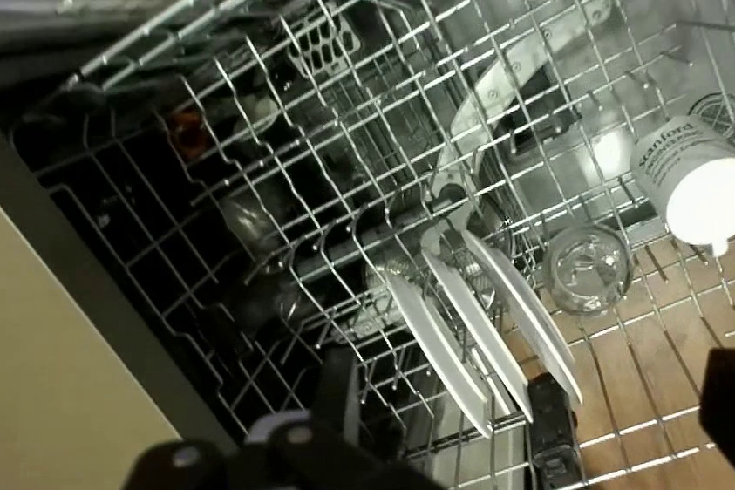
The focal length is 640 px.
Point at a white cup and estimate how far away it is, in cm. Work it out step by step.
Pixel: (711, 193)
Opposite edges: (660, 217), (731, 143)
Span in the image = sqrt((731 - 660)^2 + (217 - 143)^2) = 103 px
Actual span: about 8.1 cm
Depth = focal length * actual span / span in the image = 640 * 8.1 / 103 = 50.3 cm
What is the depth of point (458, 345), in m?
0.602
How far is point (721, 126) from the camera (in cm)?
59.2
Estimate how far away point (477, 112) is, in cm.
64.2
